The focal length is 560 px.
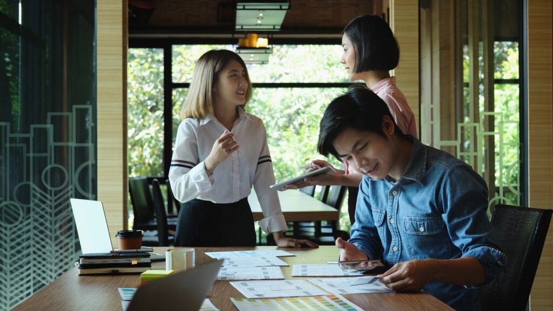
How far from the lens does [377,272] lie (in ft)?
5.17

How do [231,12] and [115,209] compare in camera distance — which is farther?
[231,12]

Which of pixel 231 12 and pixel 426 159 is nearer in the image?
pixel 426 159

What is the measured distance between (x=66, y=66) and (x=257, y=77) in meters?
4.67

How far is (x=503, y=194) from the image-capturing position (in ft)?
11.1

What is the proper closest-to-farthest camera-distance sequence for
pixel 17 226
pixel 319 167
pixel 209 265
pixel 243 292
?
pixel 209 265
pixel 243 292
pixel 319 167
pixel 17 226

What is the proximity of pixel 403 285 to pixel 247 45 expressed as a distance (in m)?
4.72

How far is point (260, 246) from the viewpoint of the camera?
2.05 m

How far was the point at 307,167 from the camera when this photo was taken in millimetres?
2051

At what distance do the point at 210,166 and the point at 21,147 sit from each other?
62.5 inches

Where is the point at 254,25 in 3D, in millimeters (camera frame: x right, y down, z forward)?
(-191, -1114, 4773)

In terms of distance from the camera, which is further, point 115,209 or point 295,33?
point 295,33

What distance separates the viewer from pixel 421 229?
1.50 metres

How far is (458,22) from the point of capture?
3414mm

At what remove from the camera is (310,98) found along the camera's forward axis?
7.72 meters

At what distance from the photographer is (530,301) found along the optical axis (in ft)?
11.0

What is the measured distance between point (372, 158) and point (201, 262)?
623mm

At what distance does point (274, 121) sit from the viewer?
25.4ft

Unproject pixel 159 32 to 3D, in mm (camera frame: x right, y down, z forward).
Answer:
(-1535, -1616, 7316)

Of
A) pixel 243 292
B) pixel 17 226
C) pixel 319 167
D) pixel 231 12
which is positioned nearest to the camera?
pixel 243 292

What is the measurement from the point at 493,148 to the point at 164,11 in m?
5.16

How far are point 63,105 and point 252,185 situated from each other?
4.66 feet

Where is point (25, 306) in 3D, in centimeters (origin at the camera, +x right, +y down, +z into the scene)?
(-56, 34, 125)
